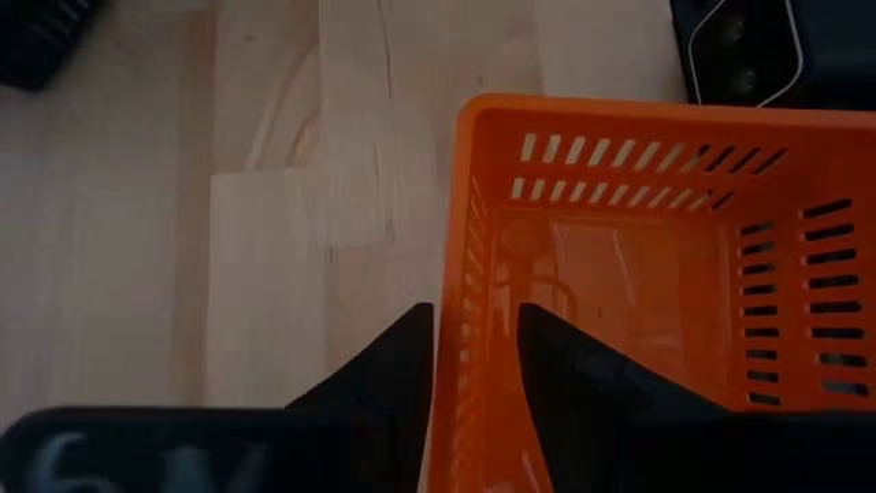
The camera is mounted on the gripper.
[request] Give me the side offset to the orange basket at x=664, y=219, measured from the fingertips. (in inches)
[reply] 2.9 in right
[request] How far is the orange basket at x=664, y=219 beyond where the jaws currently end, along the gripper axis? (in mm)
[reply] 64 mm
